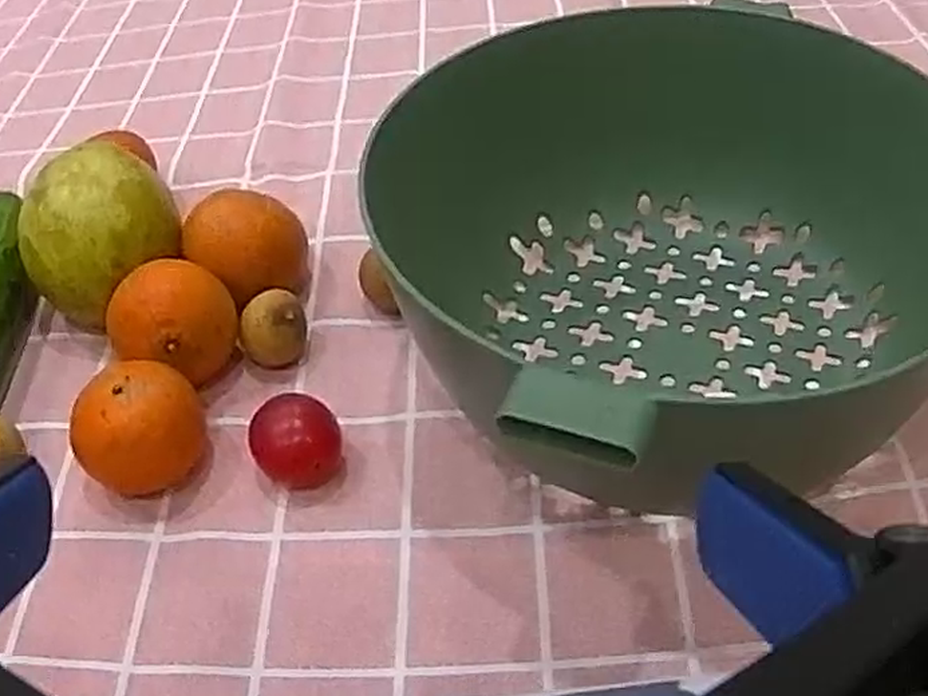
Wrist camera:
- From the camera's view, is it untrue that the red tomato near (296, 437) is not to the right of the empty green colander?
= no
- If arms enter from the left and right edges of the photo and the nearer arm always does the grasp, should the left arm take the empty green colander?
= no
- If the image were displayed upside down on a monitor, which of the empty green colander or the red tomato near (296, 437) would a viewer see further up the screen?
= the red tomato
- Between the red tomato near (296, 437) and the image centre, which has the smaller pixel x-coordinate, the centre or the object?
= the object
